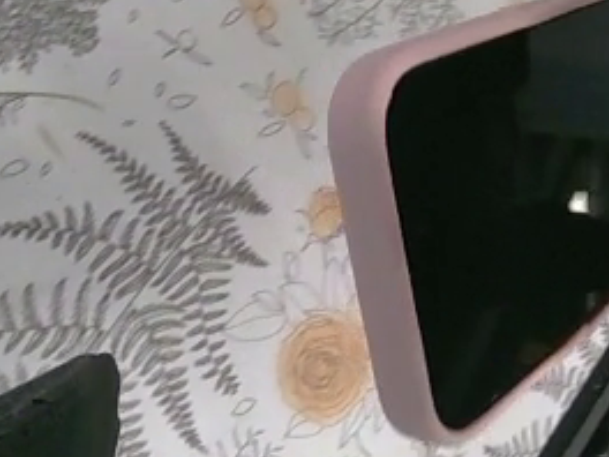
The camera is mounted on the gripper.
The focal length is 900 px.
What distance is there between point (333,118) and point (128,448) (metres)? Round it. 0.18 m
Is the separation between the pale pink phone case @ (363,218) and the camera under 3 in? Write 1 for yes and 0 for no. 0
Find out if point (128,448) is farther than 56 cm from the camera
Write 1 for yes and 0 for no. 0
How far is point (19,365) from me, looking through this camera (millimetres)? 272 mm
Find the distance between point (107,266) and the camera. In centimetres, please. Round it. 29 cm
